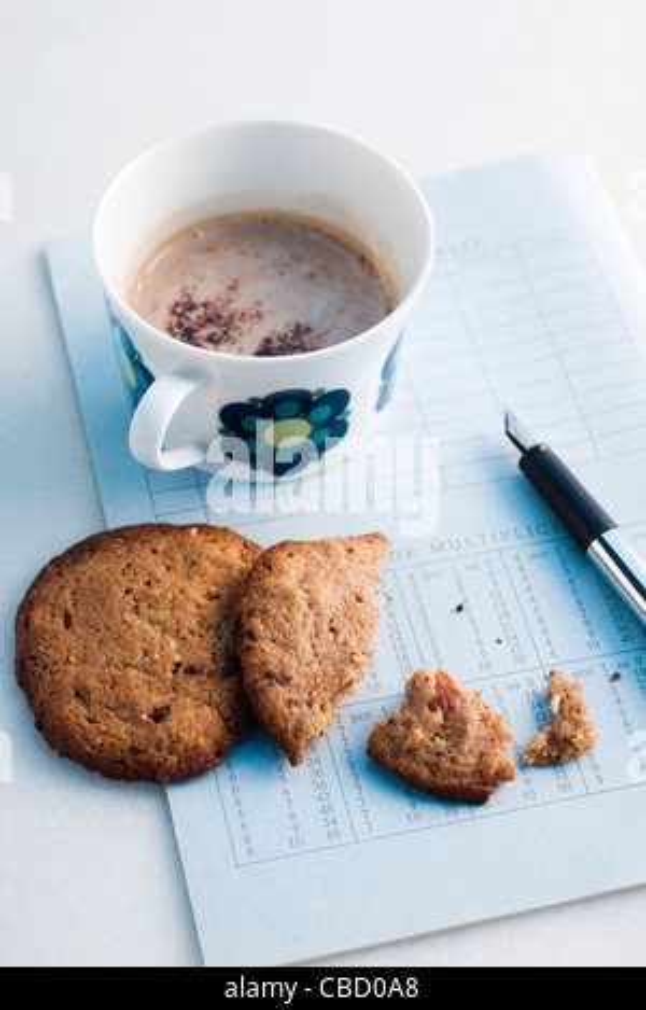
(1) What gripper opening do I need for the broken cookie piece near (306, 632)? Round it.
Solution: I'd estimate 0.03m.
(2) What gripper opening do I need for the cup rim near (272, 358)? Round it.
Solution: I'd estimate 0.08m.
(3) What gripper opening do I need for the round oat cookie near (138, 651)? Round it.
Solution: I'd estimate 0.06m.
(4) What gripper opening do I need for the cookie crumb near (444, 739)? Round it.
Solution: I'd estimate 0.03m.
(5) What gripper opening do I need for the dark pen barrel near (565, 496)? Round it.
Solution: I'd estimate 0.01m.
